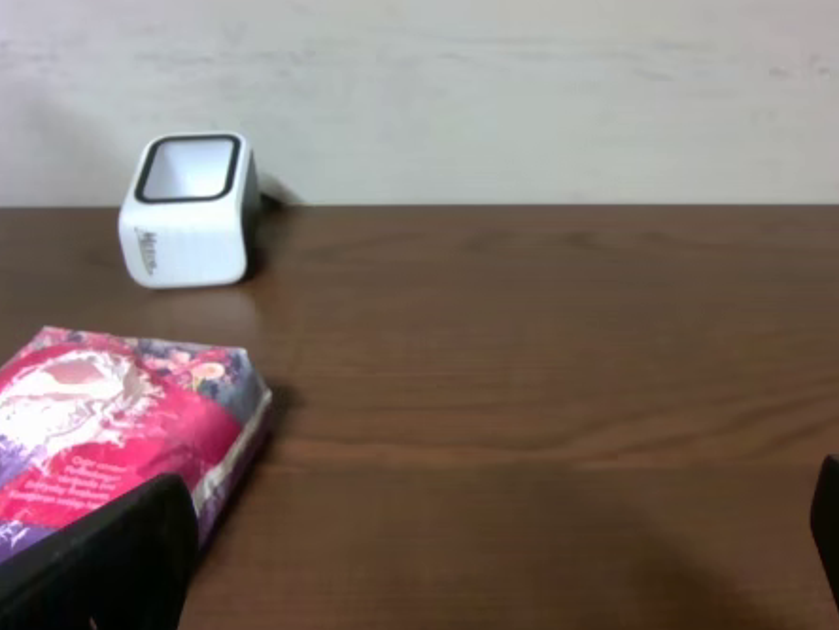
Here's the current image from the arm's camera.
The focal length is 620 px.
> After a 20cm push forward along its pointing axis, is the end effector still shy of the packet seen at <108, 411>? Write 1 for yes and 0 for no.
0
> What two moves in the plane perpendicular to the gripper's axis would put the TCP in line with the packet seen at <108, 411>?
The gripper should go 16.4cm left and 8.1cm down.
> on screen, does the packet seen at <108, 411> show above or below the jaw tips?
In the picture, the packet seen at <108, 411> is above the jaw tips.
